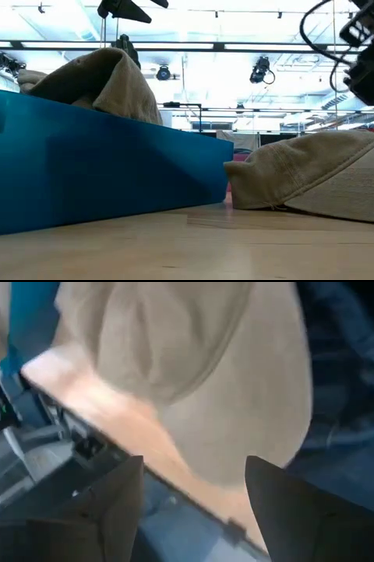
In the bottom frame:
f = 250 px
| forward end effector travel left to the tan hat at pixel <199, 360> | 3.6 cm. |
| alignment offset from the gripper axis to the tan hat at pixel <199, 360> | 0.3 cm to the right and 4.1 cm up. |
